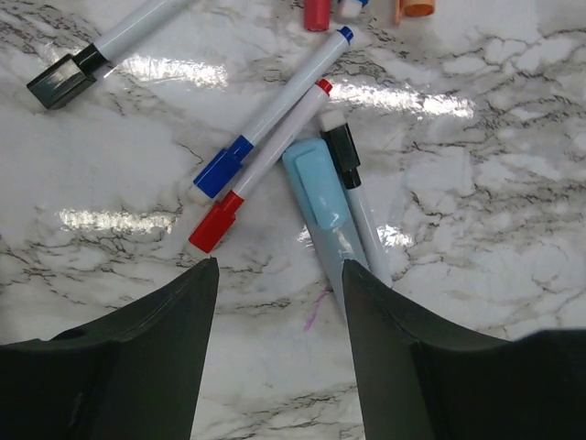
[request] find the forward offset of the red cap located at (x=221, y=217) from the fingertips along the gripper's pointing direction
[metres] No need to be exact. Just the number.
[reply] 0.04
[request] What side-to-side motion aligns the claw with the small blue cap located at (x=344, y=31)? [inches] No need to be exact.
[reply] right by 1
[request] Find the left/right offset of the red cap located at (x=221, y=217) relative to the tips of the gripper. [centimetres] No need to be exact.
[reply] left by 3
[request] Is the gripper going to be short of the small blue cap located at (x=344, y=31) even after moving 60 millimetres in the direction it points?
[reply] yes
